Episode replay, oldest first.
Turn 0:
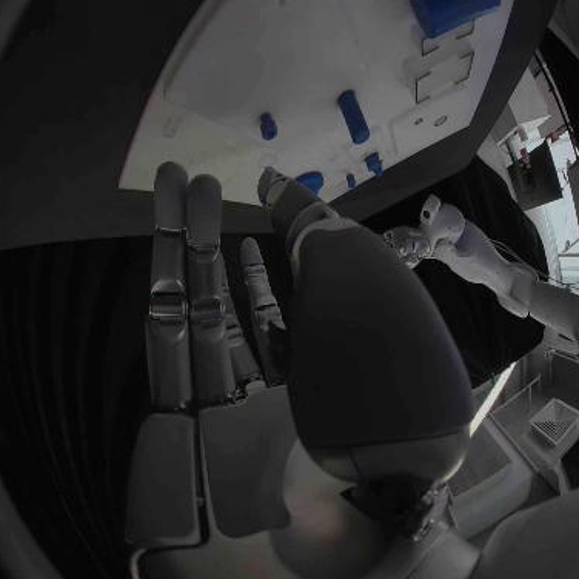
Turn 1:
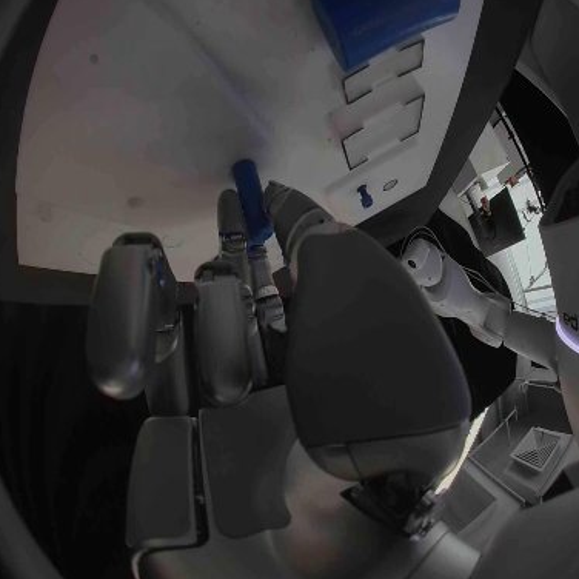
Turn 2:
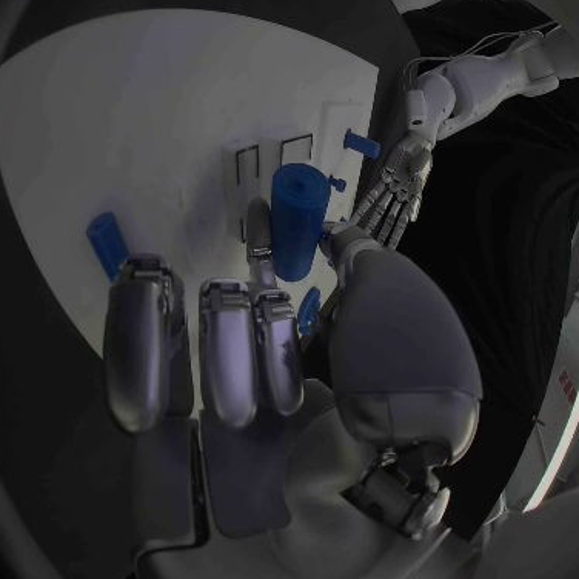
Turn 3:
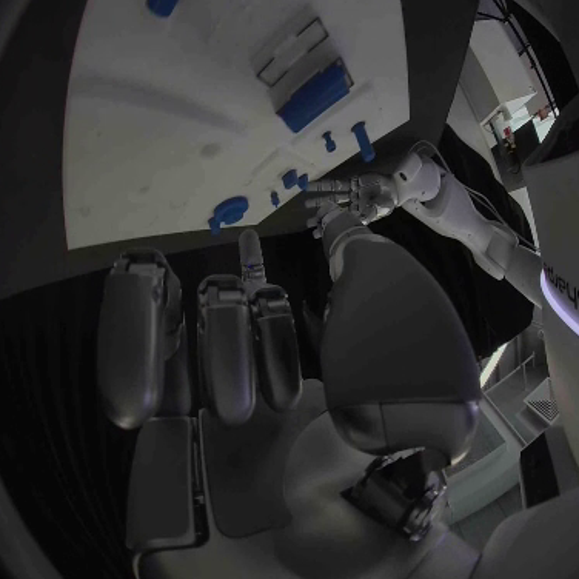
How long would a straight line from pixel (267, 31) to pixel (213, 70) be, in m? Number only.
0.043
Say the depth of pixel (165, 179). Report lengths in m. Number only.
0.170
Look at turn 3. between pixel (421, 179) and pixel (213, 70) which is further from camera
pixel (421, 179)
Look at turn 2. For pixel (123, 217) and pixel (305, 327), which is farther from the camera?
pixel (305, 327)
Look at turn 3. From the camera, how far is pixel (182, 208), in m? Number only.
0.263
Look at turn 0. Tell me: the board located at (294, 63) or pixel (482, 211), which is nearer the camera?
board located at (294, 63)
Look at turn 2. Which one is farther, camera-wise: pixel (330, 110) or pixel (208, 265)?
pixel (330, 110)
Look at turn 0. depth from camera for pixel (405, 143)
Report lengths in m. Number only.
0.268
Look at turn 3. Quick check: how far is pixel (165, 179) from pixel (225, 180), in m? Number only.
0.092
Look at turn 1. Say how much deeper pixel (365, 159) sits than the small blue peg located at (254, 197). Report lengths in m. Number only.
0.029
